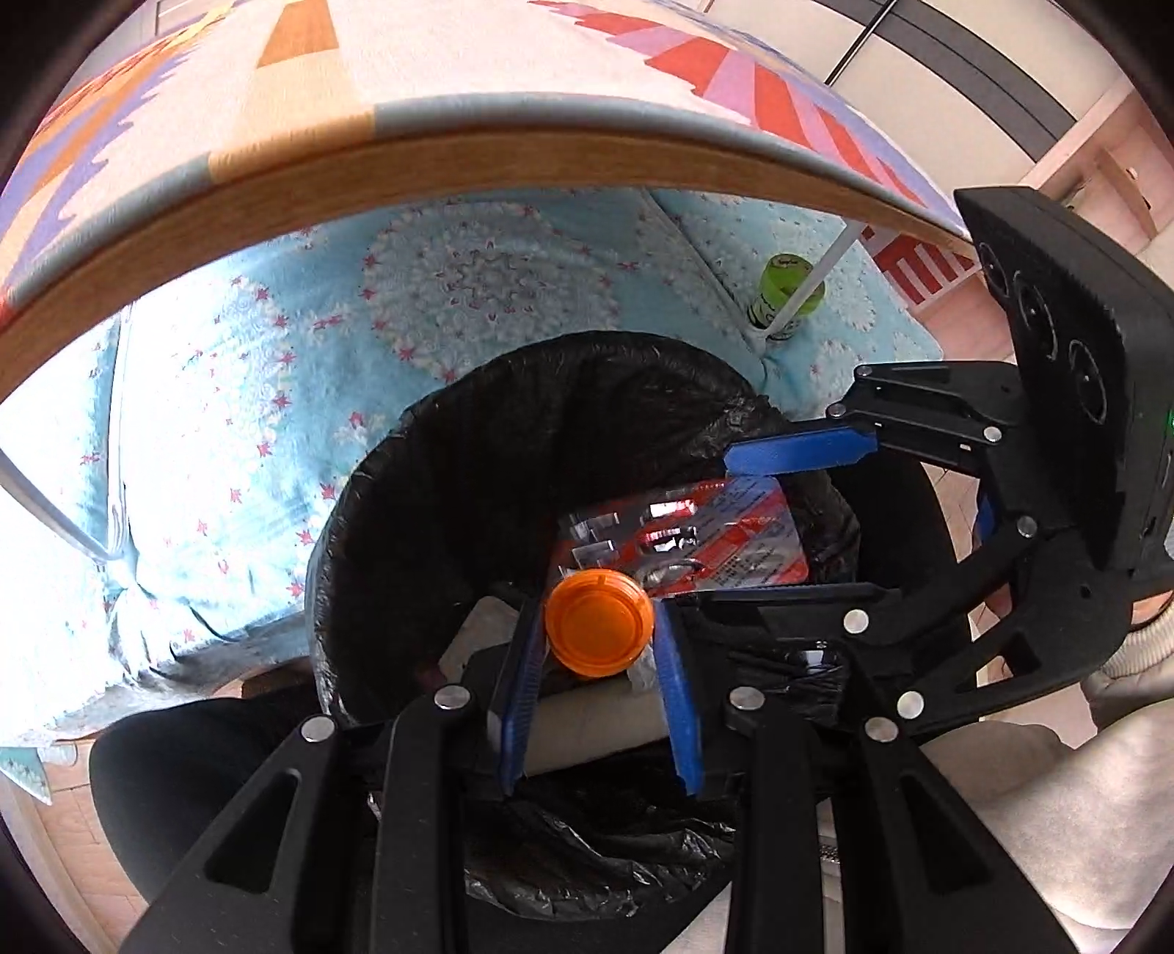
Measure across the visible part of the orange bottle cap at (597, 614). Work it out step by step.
Physical size ≈ 3.1 cm
Edge pixels: (590, 569), (609, 676)
Size in pixels = sqrt((609 - 590)^2 + (676 - 569)^2) = 109 px
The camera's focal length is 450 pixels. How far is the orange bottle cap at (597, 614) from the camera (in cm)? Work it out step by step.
Distance from the camera = focal length * physical size / size in pixels = 450 * 3.1 / 109 = 12.8 cm
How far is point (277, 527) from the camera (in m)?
0.25
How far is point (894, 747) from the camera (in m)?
0.06
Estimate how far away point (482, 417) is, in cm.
16.4
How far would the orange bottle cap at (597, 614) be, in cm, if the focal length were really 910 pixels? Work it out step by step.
Distance from the camera = focal length * physical size / size in pixels = 910 * 3.1 / 109 = 25.9 cm
